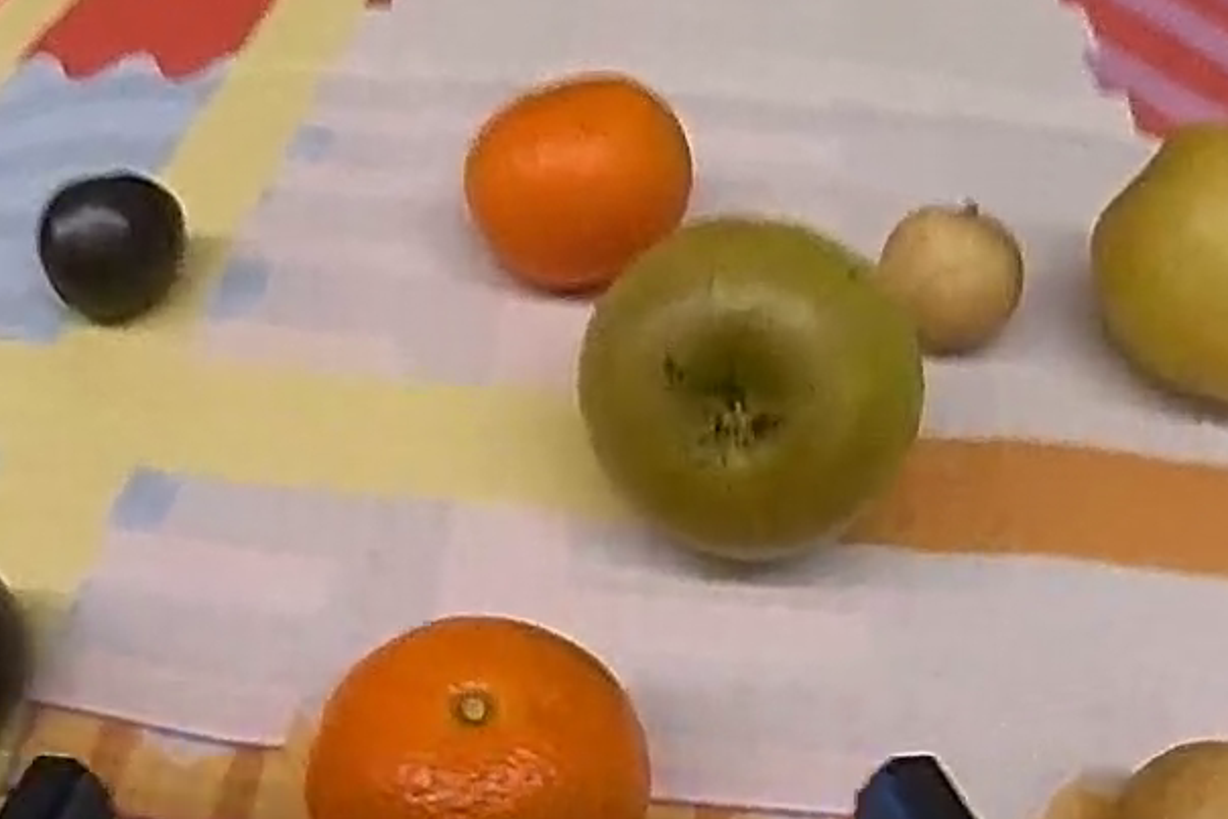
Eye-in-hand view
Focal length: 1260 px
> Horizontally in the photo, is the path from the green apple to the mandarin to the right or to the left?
Left.
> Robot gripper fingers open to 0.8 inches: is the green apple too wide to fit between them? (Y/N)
Y.
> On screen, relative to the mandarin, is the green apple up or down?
Up.
